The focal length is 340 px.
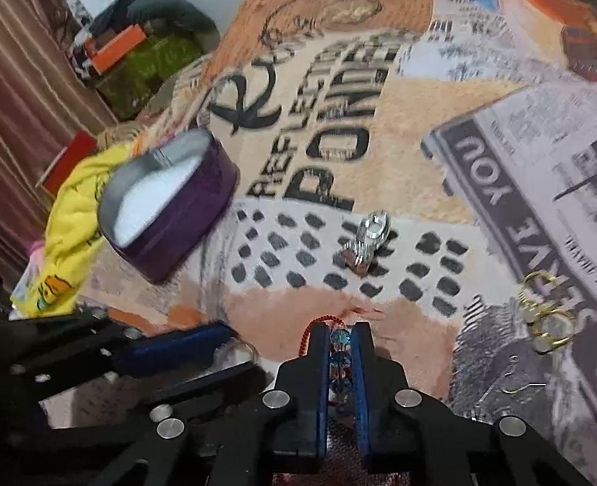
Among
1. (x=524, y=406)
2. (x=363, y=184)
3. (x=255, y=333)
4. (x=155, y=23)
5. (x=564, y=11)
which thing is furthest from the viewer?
(x=155, y=23)

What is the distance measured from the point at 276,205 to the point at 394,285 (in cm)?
8.2

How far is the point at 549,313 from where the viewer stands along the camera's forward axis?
0.110m

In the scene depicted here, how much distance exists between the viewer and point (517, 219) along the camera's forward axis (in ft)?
0.454

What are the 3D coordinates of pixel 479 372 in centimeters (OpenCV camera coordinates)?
(6.9, 5.0, 10.9)

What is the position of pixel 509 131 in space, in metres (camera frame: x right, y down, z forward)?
(0.117, -0.065, 0.155)

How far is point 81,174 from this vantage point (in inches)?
19.91

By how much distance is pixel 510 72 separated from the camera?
177 mm

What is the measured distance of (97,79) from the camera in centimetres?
136.9

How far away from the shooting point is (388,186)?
0.174 metres

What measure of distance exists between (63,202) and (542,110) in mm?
670

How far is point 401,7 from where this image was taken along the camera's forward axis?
430 millimetres

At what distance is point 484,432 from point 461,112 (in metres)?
0.173

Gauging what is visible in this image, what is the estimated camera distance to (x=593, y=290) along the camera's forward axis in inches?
3.95

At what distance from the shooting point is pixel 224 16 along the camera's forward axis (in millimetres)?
1417

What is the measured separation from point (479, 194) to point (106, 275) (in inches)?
9.69

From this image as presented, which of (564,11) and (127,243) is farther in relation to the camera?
(564,11)

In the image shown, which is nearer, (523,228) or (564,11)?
(523,228)

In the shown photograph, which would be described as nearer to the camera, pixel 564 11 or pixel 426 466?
pixel 426 466

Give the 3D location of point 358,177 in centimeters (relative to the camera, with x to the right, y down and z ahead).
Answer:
(3.3, -3.7, 18.5)

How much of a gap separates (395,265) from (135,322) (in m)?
0.145

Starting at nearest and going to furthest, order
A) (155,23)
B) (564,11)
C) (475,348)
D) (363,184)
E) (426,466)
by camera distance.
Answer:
1. (426,466)
2. (475,348)
3. (363,184)
4. (564,11)
5. (155,23)

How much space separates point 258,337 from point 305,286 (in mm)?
34
